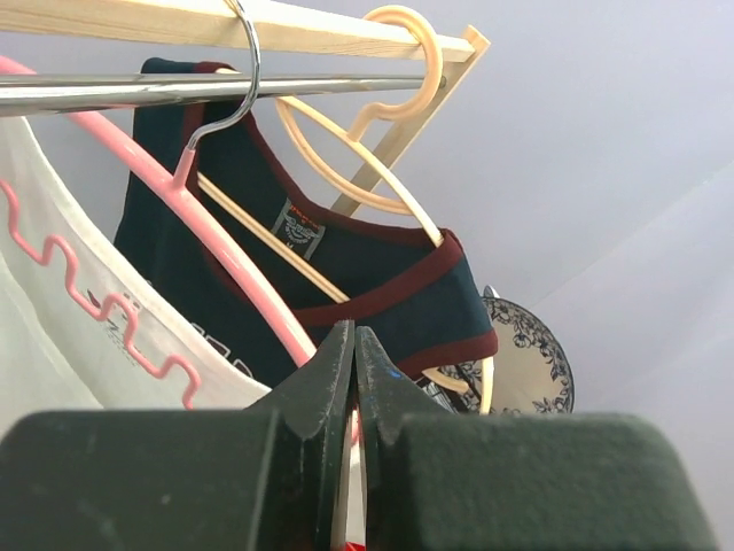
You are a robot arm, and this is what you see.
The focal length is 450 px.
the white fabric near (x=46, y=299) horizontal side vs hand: left
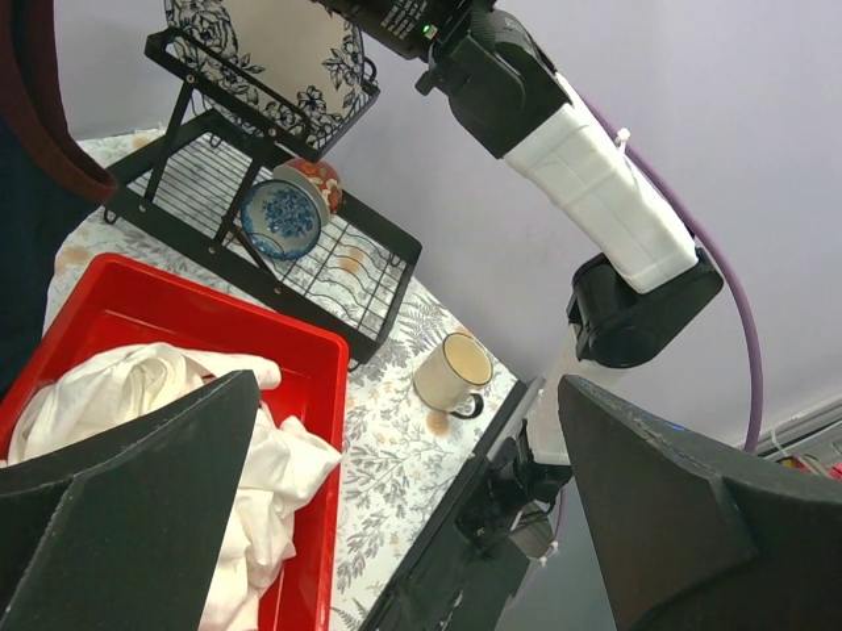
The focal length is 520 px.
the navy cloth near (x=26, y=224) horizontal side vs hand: left
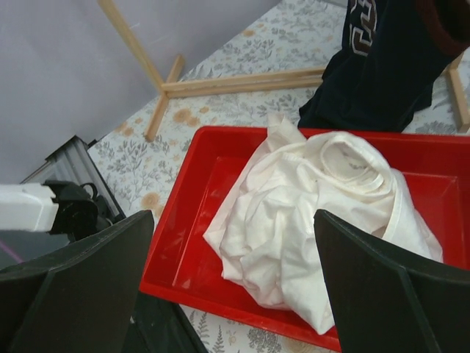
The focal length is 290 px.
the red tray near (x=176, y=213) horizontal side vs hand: left
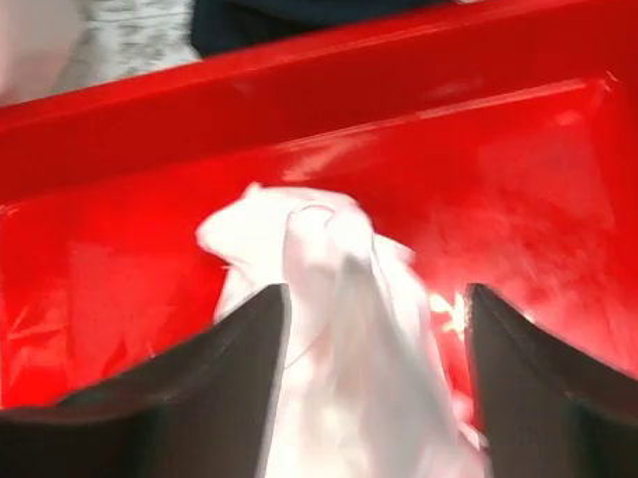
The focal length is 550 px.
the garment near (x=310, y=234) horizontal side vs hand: left
